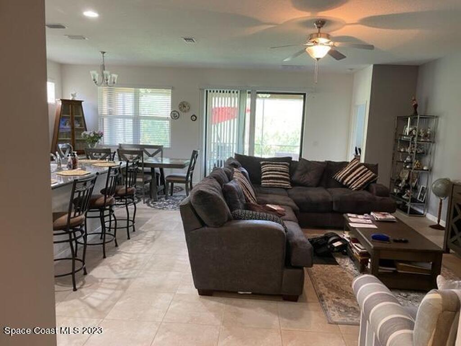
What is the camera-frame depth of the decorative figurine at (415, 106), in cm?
634.1
